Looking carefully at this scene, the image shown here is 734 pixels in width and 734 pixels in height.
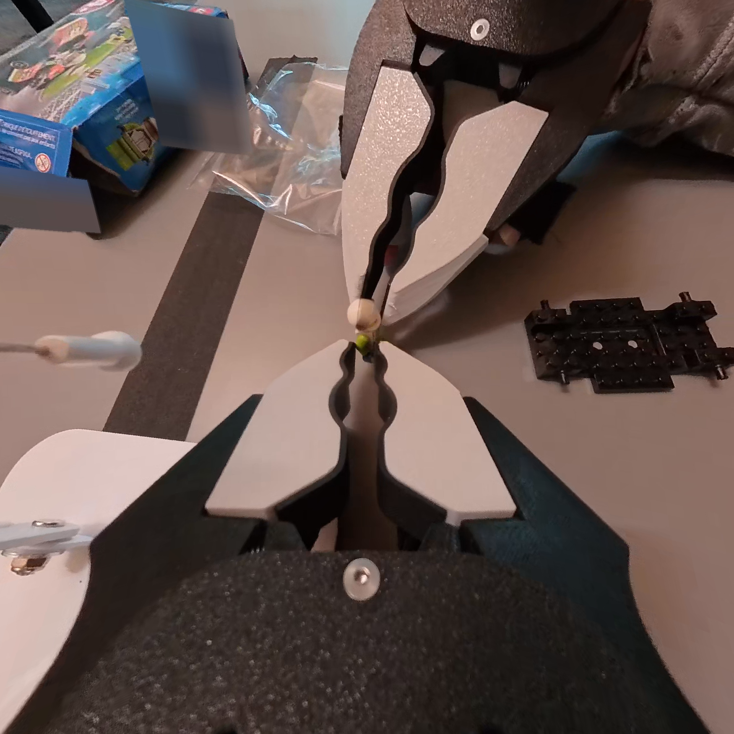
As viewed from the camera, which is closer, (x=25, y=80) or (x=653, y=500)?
(x=653, y=500)

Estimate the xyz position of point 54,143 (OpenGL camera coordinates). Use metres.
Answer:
(-0.189, 0.135, -0.187)

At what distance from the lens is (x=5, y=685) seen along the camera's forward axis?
118 mm

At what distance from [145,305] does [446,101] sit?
0.639 ft

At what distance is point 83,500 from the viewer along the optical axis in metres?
0.145

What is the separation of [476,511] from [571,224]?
191 millimetres

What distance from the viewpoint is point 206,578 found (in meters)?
0.049

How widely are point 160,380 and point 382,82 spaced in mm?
176

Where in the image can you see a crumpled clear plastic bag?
[286,166]

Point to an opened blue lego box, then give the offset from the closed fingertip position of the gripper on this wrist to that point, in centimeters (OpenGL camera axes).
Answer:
(79,103), offset (-17.8, 15.5, -4.9)

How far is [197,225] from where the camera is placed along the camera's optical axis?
212mm

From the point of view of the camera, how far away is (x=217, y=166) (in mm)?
212

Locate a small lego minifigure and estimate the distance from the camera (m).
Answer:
(364,335), 0.134 m

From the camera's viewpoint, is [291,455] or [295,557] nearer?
[295,557]

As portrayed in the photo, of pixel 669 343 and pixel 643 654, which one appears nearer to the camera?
pixel 643 654

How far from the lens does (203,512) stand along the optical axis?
6.2 centimetres

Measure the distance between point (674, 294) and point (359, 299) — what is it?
16.5 centimetres

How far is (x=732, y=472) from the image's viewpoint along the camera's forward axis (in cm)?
12.8

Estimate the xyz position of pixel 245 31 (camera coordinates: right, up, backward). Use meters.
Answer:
(-0.122, 0.338, -0.311)

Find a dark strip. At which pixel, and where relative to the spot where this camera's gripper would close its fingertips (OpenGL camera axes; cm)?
(190,317), offset (-10.4, 2.0, -4.0)

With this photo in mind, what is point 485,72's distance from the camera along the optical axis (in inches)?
4.45
